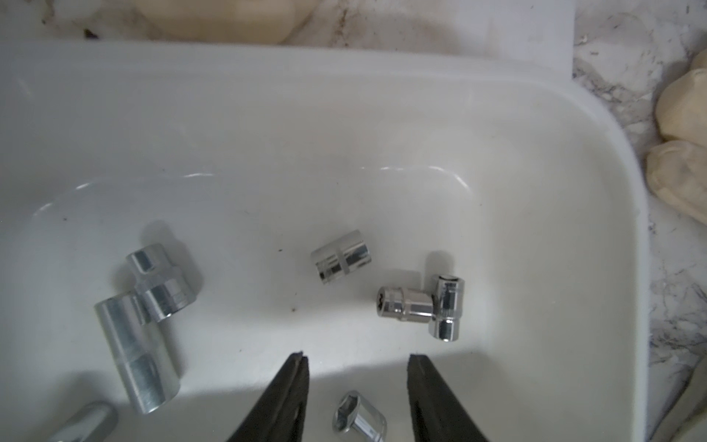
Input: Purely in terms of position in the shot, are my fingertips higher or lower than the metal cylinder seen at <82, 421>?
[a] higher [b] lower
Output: a
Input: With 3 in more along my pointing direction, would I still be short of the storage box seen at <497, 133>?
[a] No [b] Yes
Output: a
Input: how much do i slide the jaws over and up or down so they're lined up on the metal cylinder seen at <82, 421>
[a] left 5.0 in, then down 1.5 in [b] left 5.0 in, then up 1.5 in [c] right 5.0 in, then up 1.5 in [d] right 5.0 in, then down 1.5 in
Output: a
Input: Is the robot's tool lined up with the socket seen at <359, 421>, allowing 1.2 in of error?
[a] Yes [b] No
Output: b
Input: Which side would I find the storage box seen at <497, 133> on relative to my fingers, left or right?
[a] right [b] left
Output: a
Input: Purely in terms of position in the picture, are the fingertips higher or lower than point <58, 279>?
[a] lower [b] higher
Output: a
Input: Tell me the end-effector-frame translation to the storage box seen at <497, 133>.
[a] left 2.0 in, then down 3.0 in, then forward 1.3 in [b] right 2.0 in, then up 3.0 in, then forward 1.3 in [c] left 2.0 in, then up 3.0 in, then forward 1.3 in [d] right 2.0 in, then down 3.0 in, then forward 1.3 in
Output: b
